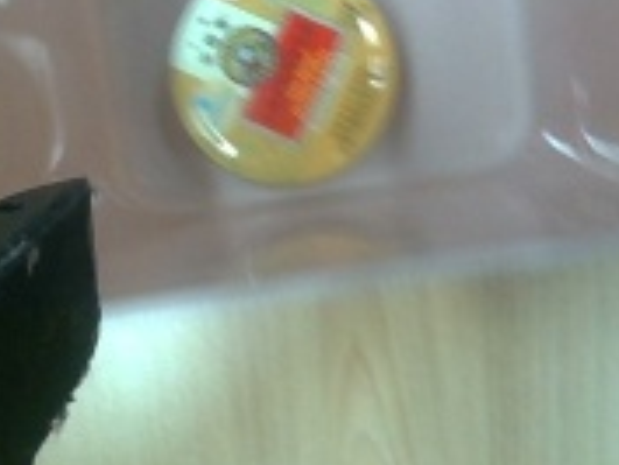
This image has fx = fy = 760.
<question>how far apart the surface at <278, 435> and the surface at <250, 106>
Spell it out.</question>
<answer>twelve centimetres</answer>
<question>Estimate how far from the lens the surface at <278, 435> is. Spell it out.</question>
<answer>twenty-eight centimetres</answer>
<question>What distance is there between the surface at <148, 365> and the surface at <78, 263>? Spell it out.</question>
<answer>nineteen centimetres</answer>
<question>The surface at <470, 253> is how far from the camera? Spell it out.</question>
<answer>twenty-six centimetres</answer>
